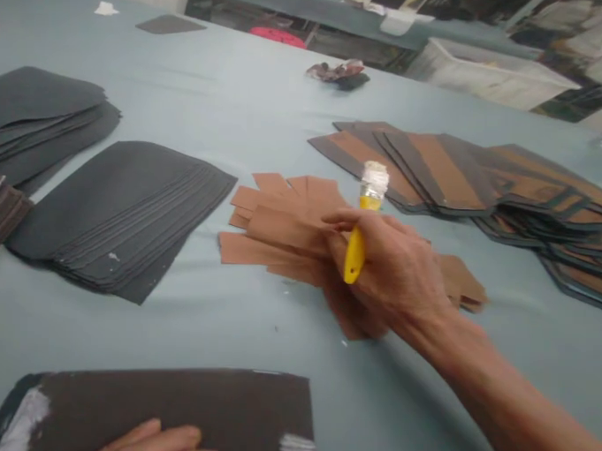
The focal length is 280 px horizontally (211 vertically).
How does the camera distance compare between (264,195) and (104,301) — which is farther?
(264,195)

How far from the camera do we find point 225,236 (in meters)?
0.315

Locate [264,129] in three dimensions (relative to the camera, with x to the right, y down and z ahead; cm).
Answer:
(-6.0, -22.5, 48.4)

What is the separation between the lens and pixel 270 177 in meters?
0.415

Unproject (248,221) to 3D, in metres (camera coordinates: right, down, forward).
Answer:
(-0.060, -0.005, 0.328)

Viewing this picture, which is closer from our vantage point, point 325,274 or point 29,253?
point 29,253

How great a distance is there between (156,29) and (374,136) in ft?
2.183

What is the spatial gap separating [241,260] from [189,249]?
0.059 m

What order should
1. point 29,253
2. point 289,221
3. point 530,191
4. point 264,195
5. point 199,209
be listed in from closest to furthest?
point 29,253 < point 199,209 < point 289,221 < point 264,195 < point 530,191

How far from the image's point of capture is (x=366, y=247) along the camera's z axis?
0.291 meters

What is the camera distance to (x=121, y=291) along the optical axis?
0.748 feet

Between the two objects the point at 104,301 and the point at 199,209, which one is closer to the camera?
the point at 104,301

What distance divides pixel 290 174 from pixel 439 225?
0.237m

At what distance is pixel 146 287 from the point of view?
9.52 inches

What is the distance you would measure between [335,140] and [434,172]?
0.547ft

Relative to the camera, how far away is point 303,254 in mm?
344

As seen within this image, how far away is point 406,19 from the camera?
1.808m

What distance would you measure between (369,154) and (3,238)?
54.5cm

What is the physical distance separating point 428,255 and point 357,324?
0.113 meters

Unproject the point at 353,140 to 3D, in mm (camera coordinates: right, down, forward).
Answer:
(91, -210, 555)

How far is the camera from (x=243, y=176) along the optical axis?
1.284 ft

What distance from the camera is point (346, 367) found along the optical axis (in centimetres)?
30.1

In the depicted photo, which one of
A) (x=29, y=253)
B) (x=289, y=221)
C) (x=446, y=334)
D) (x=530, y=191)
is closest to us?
(x=29, y=253)
